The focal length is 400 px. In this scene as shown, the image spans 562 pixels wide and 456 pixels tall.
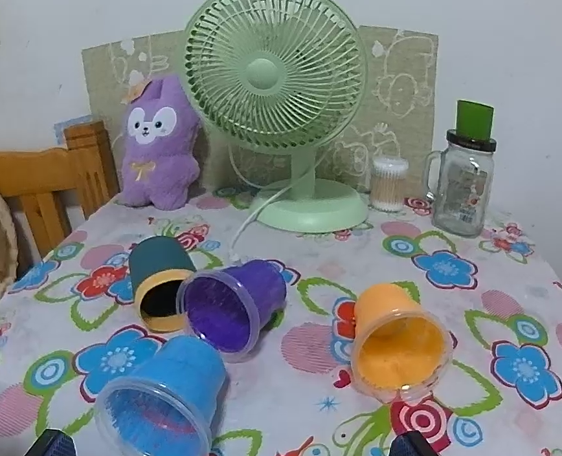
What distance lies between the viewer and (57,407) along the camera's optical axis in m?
0.263

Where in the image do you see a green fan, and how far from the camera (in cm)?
[280,107], 43.5 cm

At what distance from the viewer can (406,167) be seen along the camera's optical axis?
58.3 centimetres

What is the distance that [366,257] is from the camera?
1.559 feet

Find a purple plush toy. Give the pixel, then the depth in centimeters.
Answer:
(159,146), 59.2 centimeters

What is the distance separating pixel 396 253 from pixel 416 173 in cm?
22.8

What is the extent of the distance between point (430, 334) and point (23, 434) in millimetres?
336

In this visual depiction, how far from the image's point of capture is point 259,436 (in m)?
0.248

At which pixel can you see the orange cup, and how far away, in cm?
(400, 343), 32.8 cm

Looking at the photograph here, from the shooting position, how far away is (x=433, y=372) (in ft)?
0.916

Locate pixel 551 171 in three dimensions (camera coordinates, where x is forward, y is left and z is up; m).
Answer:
(0.606, -0.493, 0.134)

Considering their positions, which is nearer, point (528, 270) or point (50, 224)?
point (528, 270)

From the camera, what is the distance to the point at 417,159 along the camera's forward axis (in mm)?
646

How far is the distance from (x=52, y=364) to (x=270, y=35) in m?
0.404

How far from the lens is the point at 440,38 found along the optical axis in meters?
0.555

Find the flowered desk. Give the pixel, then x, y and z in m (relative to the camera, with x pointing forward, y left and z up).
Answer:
(559, 295), at (0.411, -0.353, -0.059)

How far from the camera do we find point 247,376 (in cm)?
30.2

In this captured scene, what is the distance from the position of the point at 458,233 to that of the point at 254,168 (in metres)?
0.352

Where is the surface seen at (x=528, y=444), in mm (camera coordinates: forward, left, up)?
(230, -198, -148)

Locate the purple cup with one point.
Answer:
(235, 311)

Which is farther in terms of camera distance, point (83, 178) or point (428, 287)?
point (83, 178)

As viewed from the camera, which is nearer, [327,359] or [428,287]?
[327,359]

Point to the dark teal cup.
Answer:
(159, 285)
